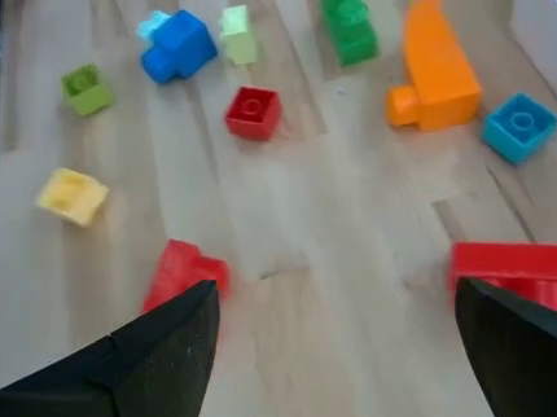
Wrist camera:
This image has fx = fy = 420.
If a cursor that belongs on the blue block near <521, 124> sat on the orange block near <437, 102> instead, which way would it be off, right or left?
Left.
Pushing the orange block near <437, 102> in a straight line until it touches the green block near <86, 91>: which way does the orange block near <437, 102> travel in the camera's view, right or left?
Left.
Suppose the image were accidentally flipped left-to-right. On which side of centre would the blue block near <521, 124> then be, right or left?
Left.
